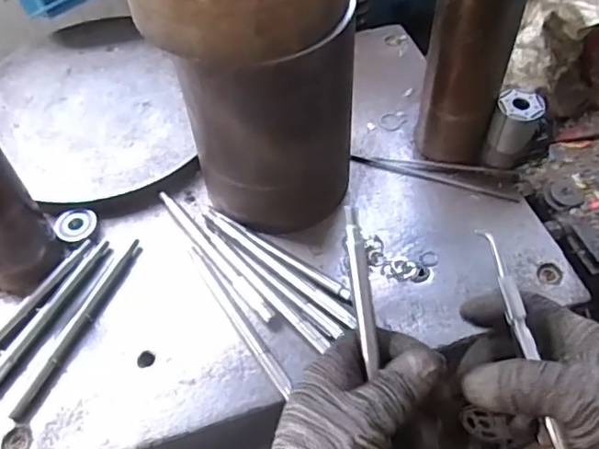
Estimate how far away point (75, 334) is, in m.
0.46
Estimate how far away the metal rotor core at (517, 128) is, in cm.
52.3
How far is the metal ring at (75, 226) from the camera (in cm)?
52.0
